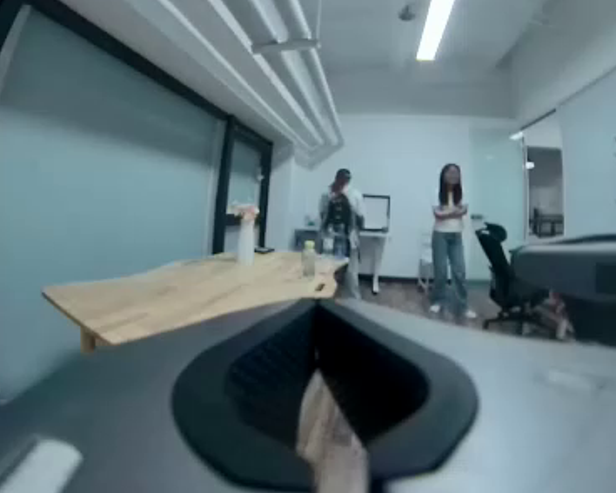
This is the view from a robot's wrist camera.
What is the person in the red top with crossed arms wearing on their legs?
Blue jeans, but the top is white.

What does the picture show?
A wide-angle view from a gripper camera shows a room with a wooden table holding a vase and a bottle, two people standing near the back wall, and an office chair.

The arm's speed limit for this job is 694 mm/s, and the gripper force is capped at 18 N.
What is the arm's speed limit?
The arm's speed limit is 694 mm/s.

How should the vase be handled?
Grip it gently around its body and keep it upright so it doesn't tip over.

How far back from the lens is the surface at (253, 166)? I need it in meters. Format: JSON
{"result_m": 2.66}

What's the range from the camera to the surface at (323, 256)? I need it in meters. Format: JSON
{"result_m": 1.70}

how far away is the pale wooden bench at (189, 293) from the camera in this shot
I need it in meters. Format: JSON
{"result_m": 0.89}

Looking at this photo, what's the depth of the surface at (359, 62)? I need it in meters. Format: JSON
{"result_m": 3.18}

